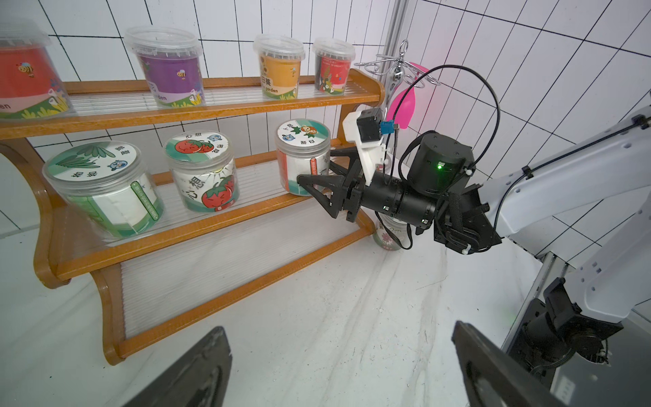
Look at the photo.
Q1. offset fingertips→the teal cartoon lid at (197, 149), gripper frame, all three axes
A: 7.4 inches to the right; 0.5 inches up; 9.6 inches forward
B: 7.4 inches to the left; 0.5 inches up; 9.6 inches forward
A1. B

